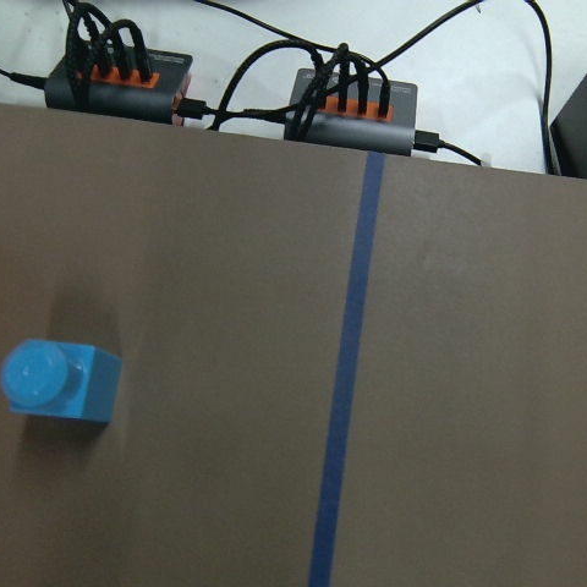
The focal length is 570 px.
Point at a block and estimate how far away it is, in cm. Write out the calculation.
Location: (59, 379)
Edges: (56, 416), (64, 343)
Apparent size = sqrt((64 - 56)**2 + (416 - 343)**2) = 73 px
Physical size ~ 3.0 cm
Depth = focal length * physical size / apparent size = 570 * 3.0 / 73 = 23.4 cm
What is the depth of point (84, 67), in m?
0.353
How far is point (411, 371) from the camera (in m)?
0.289
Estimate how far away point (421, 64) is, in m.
0.462
